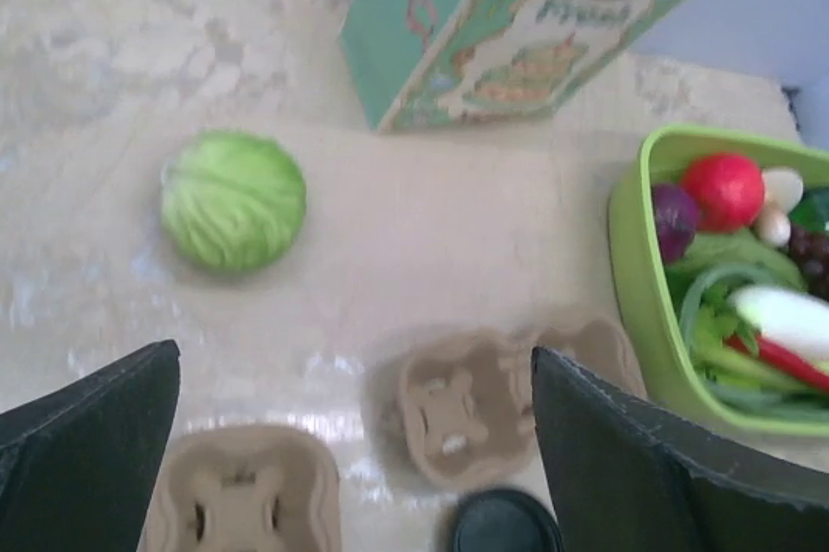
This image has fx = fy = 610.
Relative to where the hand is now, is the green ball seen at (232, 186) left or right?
Left
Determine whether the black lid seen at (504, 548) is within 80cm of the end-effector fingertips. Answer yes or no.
Yes
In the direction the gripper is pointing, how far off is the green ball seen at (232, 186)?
21.0cm
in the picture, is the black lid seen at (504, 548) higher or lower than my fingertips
Lower
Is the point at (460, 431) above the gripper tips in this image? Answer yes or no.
No
